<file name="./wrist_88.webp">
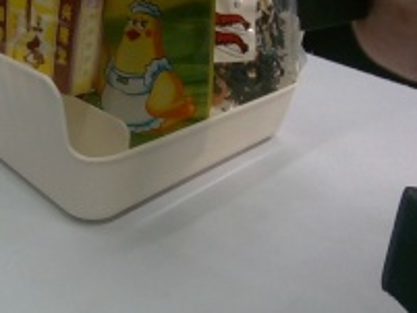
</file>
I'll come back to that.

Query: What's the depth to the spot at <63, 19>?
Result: about 9.3 inches
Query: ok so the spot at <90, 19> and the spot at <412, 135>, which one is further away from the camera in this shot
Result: the spot at <412, 135>
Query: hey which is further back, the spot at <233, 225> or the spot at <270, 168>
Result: the spot at <270, 168>
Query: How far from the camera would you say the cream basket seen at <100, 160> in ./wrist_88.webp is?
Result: about 9.1 inches
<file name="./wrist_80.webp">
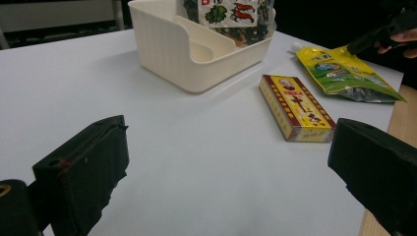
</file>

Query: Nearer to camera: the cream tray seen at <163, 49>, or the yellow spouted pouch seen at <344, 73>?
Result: the cream tray
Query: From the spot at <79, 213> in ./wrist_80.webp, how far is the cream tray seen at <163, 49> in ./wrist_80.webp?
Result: about 9.8 inches
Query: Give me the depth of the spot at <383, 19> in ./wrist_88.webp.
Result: about 6.7 inches
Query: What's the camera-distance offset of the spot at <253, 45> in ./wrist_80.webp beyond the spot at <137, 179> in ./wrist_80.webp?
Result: about 6.2 inches
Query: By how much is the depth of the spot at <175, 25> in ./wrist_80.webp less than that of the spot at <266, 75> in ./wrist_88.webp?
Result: 4.6 inches
